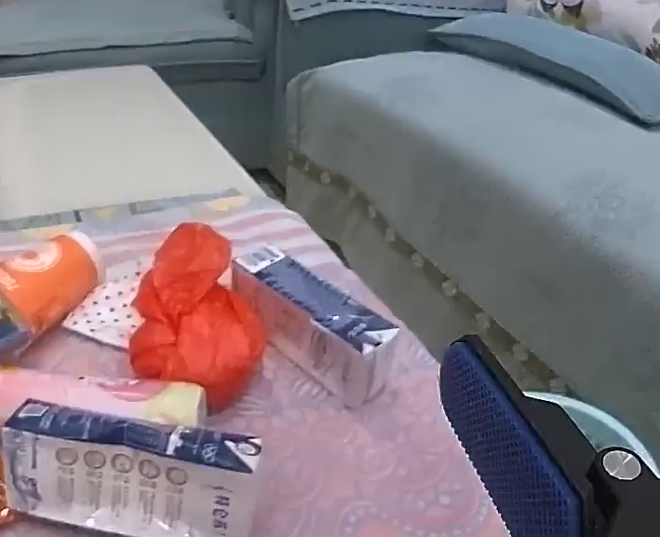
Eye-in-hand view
[request] Estimate how far from the lens the point at (171,16) is. Report lengths in inches. Leave out the unit.
[reply] 57.8
[request] What's the depth to the point at (368,96) in inches? Leave out the unit.
[reply] 39.3
[request] What's the depth of the point at (255,431) in this frame in inches? Leave out the unit.
[reply] 13.9
[request] Which of these two is further from the camera: the point at (392,64), the point at (657,307)?
[reply] point at (392,64)
[request] What depth does the camera see the point at (550,239) at in inches? Leave out the unit.
[reply] 26.8
[request] Estimate the true distance between the point at (550,239) and the point at (255,431). Report lengths in inches. Leave out the unit.
[reply] 18.8
[request] Let me know the depth of the point at (537,340). Report lengths in inches. Leave out the unit.
[reply] 28.6
